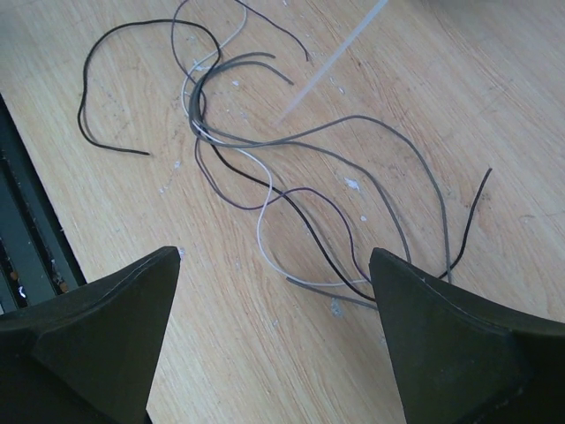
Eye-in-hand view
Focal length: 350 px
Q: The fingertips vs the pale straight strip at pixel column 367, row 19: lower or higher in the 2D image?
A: Lower
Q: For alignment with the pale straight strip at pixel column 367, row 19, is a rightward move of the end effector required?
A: Yes
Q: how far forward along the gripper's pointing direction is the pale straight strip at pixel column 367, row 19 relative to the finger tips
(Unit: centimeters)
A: 34.3 centimetres
